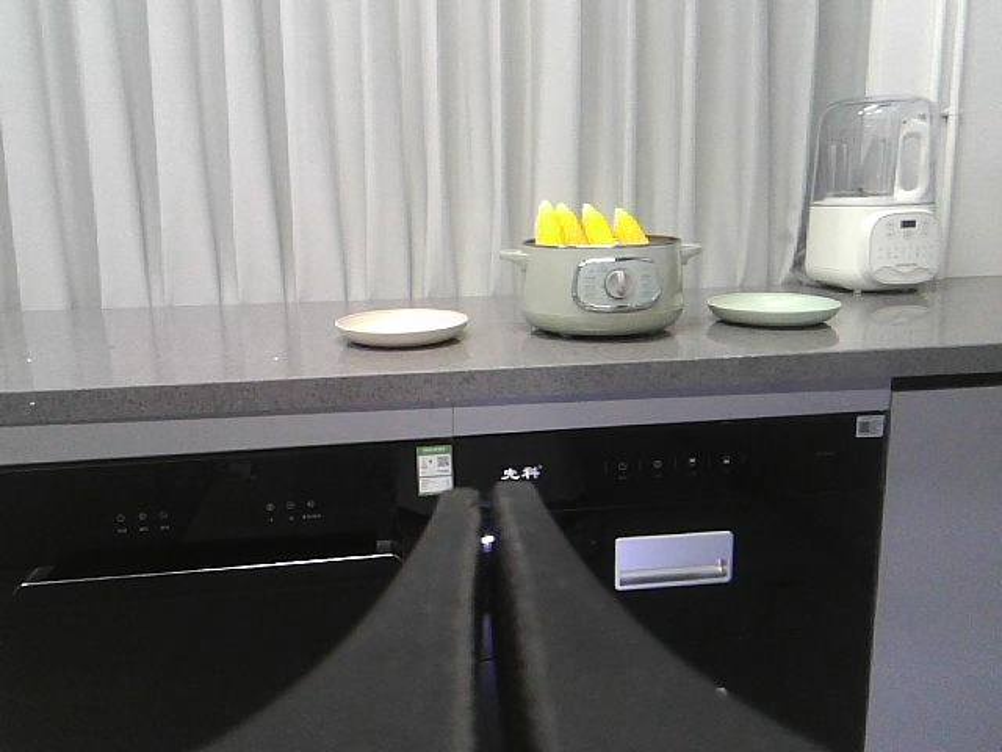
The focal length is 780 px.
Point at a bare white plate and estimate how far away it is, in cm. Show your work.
Location: (384, 329)
Edges: (337, 328), (462, 328)
Size in pixels = 462 - 337 = 125 px
Physical size ≈ 17.6 cm
Distance = focal length × physical size / size in pixels = 780 × 17.6 / 125 = 109.8 cm
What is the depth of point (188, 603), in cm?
96.3
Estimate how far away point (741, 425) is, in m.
1.015
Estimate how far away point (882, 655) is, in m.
1.109
